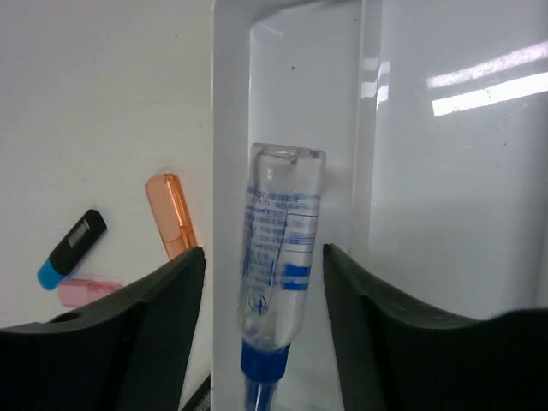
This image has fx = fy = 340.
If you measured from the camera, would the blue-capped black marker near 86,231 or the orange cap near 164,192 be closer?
The orange cap.
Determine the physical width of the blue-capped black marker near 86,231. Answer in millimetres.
~24 millimetres.
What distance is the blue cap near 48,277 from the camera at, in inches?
~12.6 inches.
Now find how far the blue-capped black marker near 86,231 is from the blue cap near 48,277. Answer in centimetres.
~7.7 centimetres.
